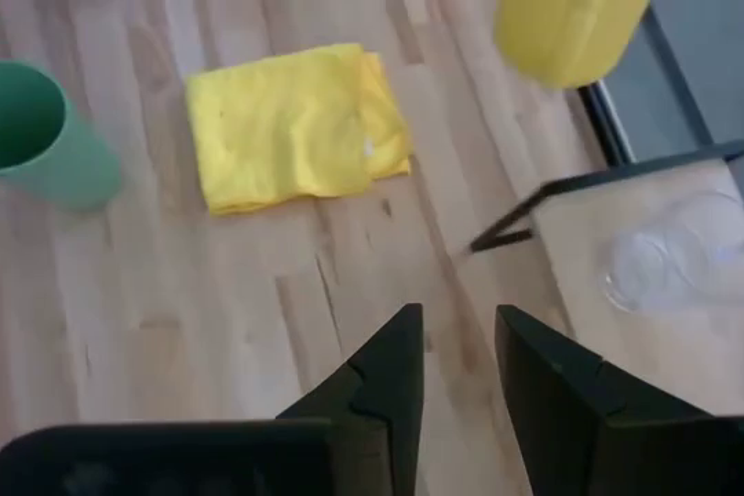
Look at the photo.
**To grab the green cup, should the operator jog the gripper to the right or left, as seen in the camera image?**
Left.

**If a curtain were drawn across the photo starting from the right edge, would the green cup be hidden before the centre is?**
No.

